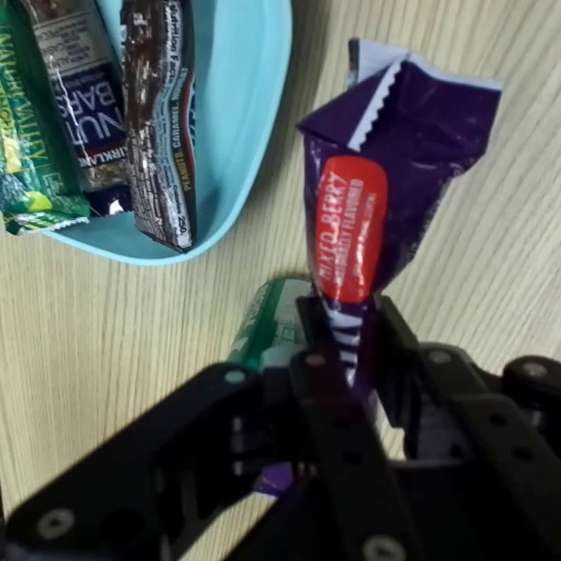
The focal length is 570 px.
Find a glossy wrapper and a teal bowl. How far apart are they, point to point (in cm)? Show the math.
Glossy wrapper: at (159, 40), depth ≈ 24.8 cm
Teal bowl: at (241, 26), depth ≈ 26.8 cm
Gap across the image ≈ 3.9 cm
Depth gap = 26.8 − 24.8 = 2.0 cm
Straight-line distance = √(gap across the image² + depth gap²) = √(3.9² + 2.0²) = 4.4 cm
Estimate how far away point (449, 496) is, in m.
0.09
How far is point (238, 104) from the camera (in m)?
0.28
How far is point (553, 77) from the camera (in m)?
0.25
